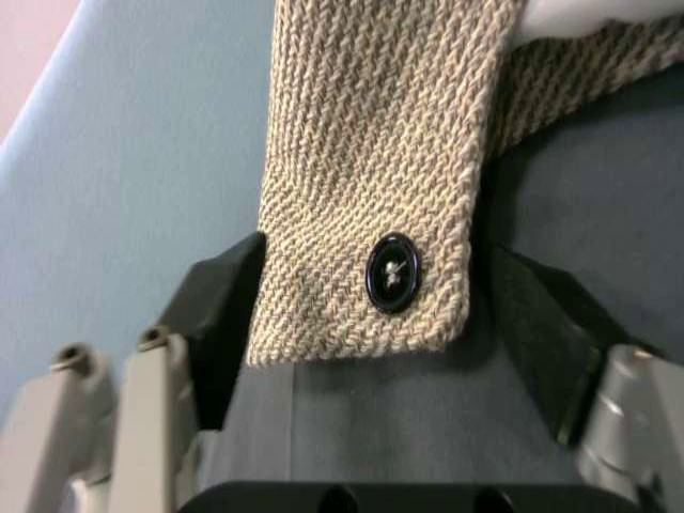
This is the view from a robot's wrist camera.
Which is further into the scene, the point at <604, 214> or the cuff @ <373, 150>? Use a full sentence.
Between the point at <604, 214> and the cuff @ <373, 150>, the greater distance from the camera belongs to the cuff @ <373, 150>.
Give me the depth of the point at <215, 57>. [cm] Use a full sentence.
The point at <215, 57> lies at roughly 47.0 centimetres from the camera.
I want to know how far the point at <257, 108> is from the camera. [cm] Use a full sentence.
The point at <257, 108> appears at a camera distance of 48.9 centimetres.
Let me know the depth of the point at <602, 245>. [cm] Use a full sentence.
The point at <602, 245> has a depth from the camera of 10.1 centimetres.
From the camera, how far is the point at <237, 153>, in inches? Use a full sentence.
Seen from the camera, the point at <237, 153> lies at a depth of 20.1 inches.
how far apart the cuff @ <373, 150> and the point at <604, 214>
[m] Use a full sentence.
The cuff @ <373, 150> and the point at <604, 214> are 0.082 metres apart.
